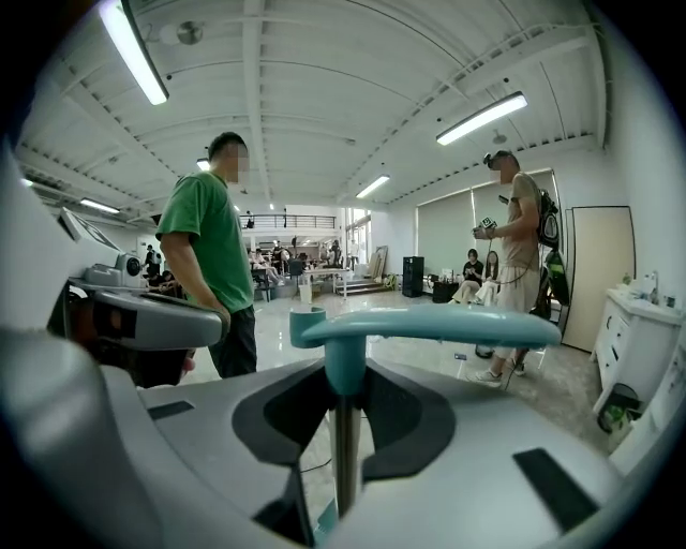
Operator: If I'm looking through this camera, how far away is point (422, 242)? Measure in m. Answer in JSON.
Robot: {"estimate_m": 4.409}
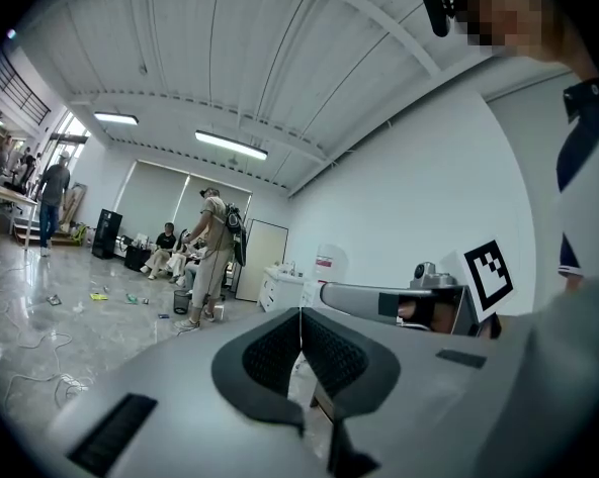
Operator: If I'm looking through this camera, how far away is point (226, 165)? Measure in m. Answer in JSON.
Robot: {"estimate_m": 3.518}
